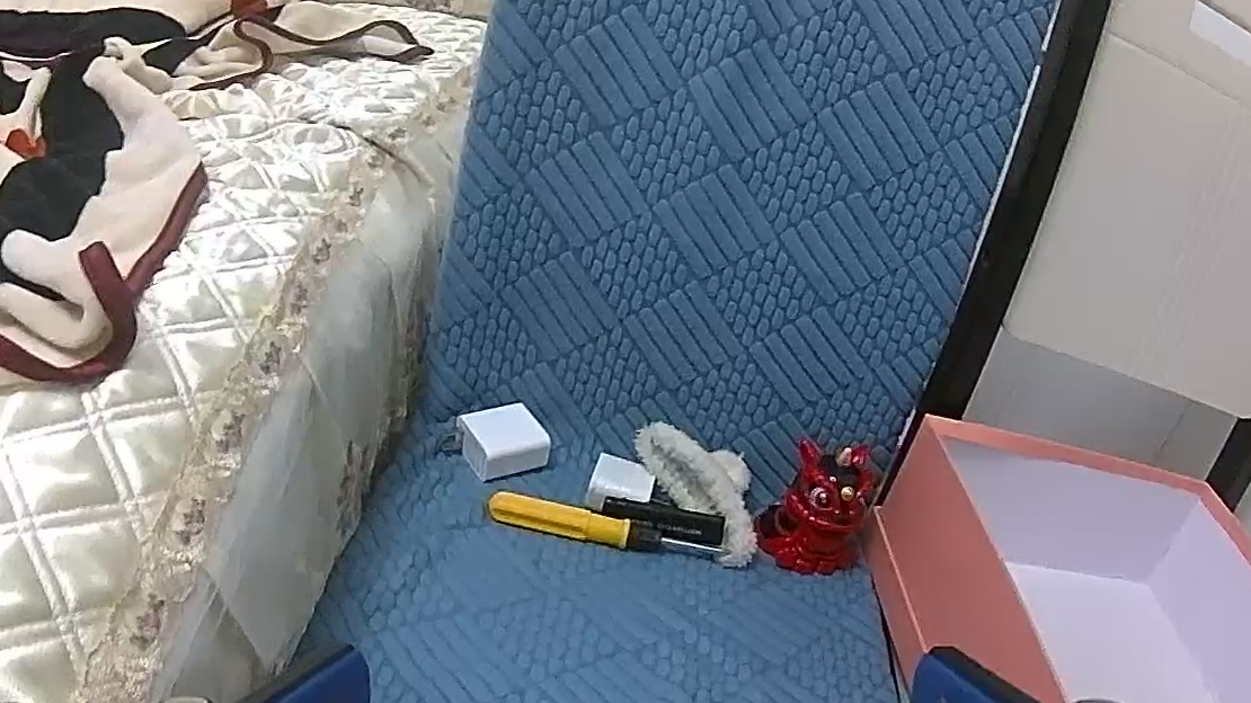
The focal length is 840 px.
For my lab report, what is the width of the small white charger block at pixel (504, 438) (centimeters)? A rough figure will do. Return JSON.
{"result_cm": 6}

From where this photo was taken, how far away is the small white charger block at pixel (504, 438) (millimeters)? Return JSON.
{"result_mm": 622}

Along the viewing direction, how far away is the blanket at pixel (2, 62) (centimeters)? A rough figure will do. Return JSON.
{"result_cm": 66}

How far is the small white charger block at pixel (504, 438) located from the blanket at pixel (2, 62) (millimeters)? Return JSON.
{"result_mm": 749}

